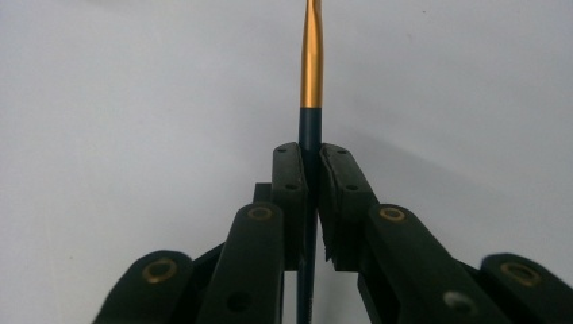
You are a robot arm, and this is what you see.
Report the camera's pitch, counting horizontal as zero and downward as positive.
80 deg

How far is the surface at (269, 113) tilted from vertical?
90 deg

